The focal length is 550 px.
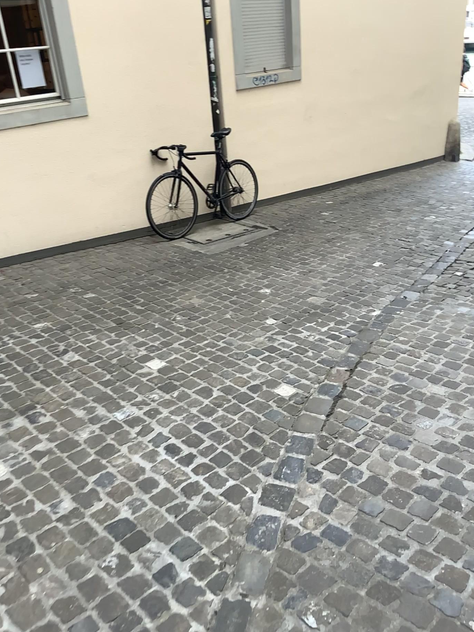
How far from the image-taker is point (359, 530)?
1.98m

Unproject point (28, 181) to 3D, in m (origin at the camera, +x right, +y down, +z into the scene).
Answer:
(-1.86, -1.20, 4.89)

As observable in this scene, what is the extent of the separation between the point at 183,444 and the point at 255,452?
331 mm

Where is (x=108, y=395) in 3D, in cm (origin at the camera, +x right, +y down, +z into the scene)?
(-67, 42, 289)

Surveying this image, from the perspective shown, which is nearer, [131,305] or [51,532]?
[51,532]

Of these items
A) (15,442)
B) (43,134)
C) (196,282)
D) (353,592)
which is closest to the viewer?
(353,592)

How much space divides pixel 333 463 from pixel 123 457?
0.90 m

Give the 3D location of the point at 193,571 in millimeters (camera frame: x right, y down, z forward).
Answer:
(-145, 857, 1863)

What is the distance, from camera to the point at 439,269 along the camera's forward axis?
15.1 ft

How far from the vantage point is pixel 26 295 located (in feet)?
13.9

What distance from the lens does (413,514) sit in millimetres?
2025

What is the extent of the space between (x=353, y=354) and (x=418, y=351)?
0.38m

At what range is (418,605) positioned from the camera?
1682 millimetres

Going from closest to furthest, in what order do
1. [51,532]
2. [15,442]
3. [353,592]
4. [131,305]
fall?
1. [353,592]
2. [51,532]
3. [15,442]
4. [131,305]

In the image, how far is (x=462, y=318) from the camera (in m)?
3.66

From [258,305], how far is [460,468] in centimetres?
203

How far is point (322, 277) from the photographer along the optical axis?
4.53 meters

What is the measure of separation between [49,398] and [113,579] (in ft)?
4.15

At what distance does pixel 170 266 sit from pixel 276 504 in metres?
3.03

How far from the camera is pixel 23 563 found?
1912mm

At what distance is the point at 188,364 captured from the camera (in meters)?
3.18

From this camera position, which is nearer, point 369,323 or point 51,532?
point 51,532
